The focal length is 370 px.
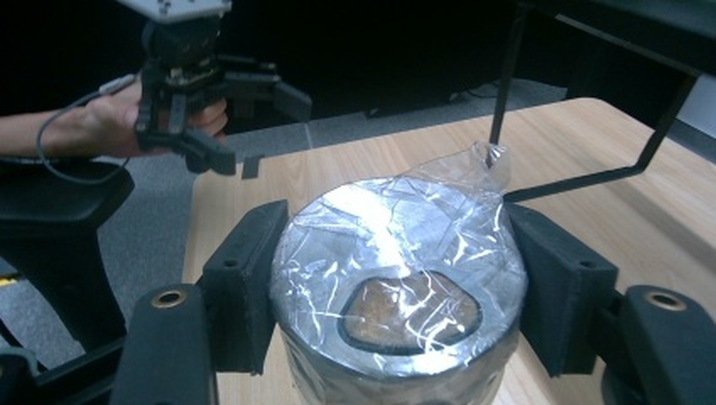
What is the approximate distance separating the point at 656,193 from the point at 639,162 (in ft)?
0.198

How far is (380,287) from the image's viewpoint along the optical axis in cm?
7.7

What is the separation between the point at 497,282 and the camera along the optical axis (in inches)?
3.05

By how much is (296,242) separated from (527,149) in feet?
1.742

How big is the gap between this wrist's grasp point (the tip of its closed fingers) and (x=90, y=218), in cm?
34.6

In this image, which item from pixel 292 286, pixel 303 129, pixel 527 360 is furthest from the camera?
pixel 303 129

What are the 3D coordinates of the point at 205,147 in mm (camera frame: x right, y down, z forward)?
(-113, -41, 273)

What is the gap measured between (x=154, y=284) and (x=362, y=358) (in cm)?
130.9

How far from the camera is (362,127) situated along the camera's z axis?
1.706 m

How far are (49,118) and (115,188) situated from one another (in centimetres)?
8.3

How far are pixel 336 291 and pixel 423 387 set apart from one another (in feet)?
0.081

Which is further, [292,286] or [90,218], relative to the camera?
[90,218]

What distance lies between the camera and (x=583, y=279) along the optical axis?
2.82 inches

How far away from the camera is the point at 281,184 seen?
52.0cm

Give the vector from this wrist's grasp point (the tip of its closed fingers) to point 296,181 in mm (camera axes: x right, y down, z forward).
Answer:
(-95, -37, 409)

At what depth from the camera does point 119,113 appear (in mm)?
327

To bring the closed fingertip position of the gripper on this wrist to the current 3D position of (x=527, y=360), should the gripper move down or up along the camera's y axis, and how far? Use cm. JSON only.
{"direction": "down", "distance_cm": 12.3}

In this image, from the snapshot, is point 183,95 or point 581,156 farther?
point 581,156

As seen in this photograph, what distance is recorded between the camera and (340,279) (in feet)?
0.261

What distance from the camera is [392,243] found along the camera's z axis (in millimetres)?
85

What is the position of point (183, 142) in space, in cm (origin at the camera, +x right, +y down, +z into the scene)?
(-13.3, -4.6, 27.9)

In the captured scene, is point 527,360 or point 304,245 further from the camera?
point 527,360

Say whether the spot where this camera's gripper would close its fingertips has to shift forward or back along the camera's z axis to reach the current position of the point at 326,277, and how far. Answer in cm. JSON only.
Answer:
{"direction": "back", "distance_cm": 3.2}

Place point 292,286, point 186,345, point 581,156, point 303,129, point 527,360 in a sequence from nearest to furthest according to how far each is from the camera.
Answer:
point 186,345
point 292,286
point 527,360
point 581,156
point 303,129

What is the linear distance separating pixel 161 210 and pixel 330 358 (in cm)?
159.5

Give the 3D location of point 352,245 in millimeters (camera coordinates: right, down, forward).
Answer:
(-1, 10, 86)

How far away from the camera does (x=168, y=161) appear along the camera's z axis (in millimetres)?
1743
